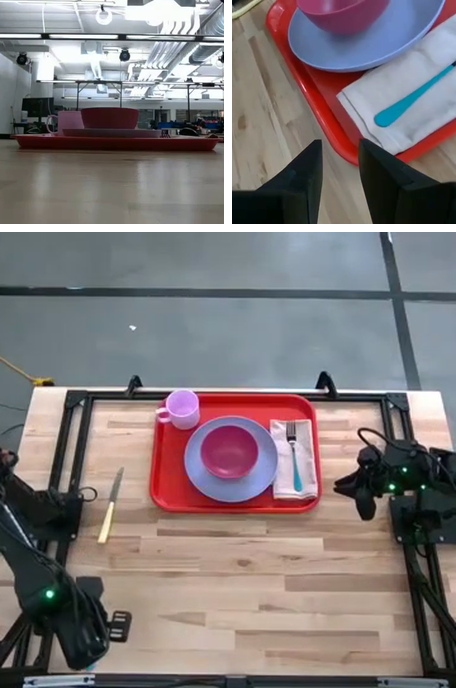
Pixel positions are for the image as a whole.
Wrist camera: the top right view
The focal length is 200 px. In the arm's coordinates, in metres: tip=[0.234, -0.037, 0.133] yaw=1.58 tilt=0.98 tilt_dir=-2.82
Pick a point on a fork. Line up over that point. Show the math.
Fork: at (416, 96)
Going straight down, the gripper lands at: (384, 191)
Gap right in the picture ≈ 0.056 m
Gap up in the picture ≈ 0.104 m
Picture right, in the arm's axes = (cos(yaw), sin(yaw)) = (cos(1.58), sin(1.58)) = (-0.009, 1.000)
Picture up, in the arm's axes = (-sin(yaw), cos(yaw)) = (-1.000, -0.009)
Move = gap right · picture right + gap up · picture up = 0.056 · (-0.009, 1.000) + 0.104 · (-1.000, -0.009) = (-0.105, 0.055) m
Target = tip + move = (0.234, -0.037) + (-0.105, 0.055) = (0.129, 0.018) m
Distance to move = √((-0.105)² + 0.055²) = 0.119 m
Lined up before moving (within 0.02 m)? 0.119 ≥ 0.02, so no
